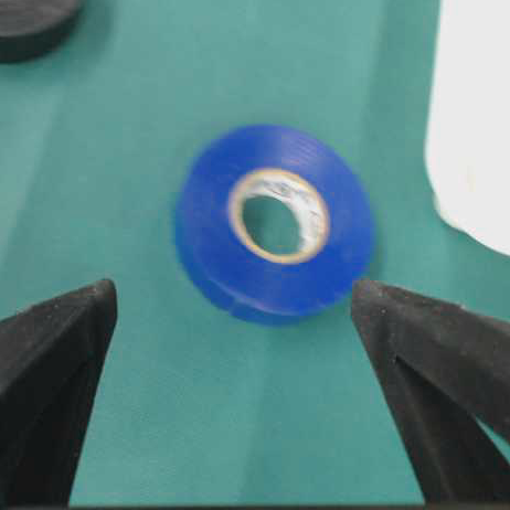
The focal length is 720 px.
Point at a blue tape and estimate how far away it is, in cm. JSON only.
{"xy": [261, 289], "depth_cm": 25.4}
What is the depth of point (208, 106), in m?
0.29
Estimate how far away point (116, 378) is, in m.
0.25
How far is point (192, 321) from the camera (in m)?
0.27
